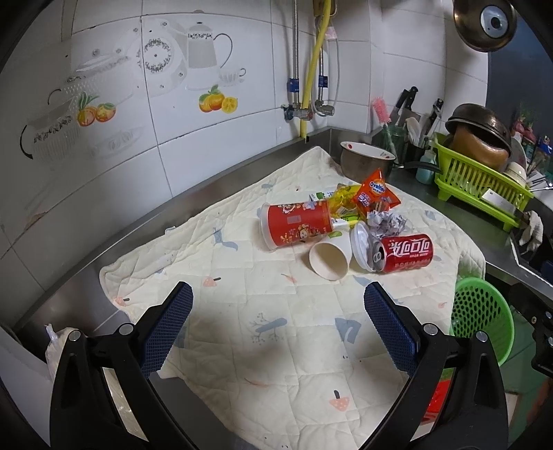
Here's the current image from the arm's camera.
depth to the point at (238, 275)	14.5 inches.
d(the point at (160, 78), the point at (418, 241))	20.8 inches.
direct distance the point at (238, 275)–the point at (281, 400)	8.9 inches.
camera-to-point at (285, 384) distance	8.6 inches.
